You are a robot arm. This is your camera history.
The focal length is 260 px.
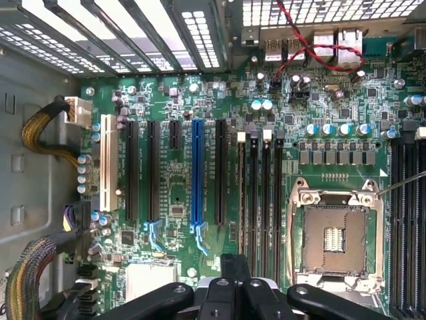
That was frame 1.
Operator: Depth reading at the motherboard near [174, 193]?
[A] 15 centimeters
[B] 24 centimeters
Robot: B
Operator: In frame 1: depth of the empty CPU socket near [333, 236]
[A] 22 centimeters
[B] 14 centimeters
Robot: A
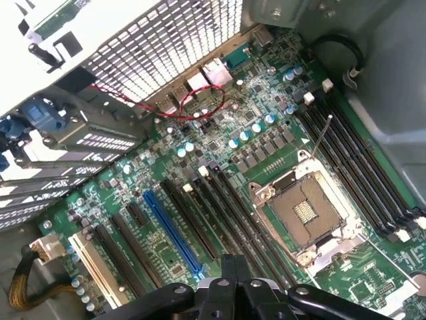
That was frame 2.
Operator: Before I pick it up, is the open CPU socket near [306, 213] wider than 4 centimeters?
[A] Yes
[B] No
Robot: A
